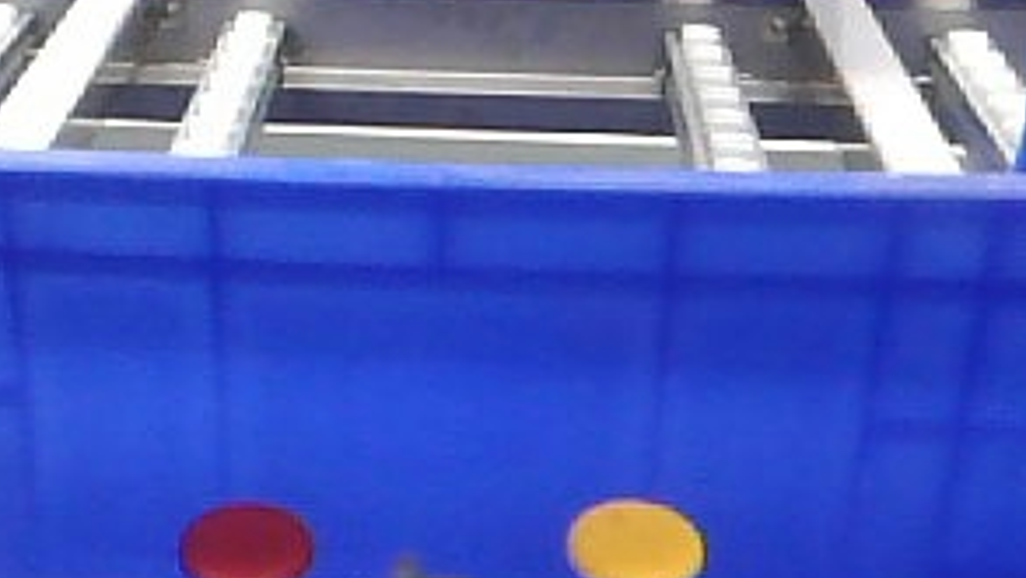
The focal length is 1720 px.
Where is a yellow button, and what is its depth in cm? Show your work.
Location: (632, 551)
Edge pixels: (568, 540), (706, 560)
Size in the image = sqrt((706 - 568)**2 + (560 - 540)**2) = 139 px
True size ~ 3.9 cm
Distance from the camera = focal length * true size / size in the image = 1720 * 3.9 / 139 = 48.3 cm
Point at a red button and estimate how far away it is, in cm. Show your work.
Location: (243, 551)
Edge pixels: (180, 549), (313, 549)
Size in the image = 313 - 180 = 133 px
True size ~ 3.8 cm
Distance from the camera = focal length * true size / size in the image = 1720 * 3.8 / 133 = 49.1 cm
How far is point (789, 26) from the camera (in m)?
1.16
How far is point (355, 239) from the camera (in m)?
0.52
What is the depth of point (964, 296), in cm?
51.6
